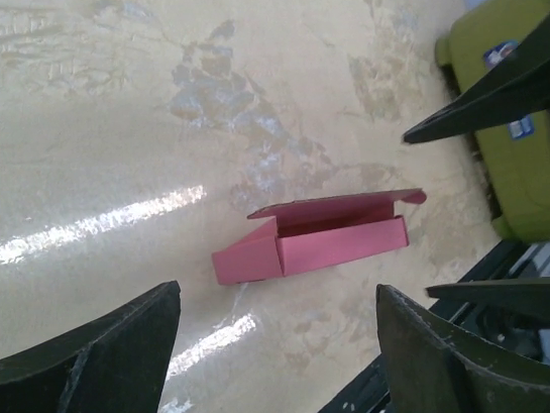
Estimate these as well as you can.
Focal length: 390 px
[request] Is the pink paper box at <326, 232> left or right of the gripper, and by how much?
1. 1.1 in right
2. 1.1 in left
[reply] 1
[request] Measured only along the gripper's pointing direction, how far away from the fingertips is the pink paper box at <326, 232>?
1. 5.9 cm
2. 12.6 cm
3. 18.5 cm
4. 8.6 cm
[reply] 4
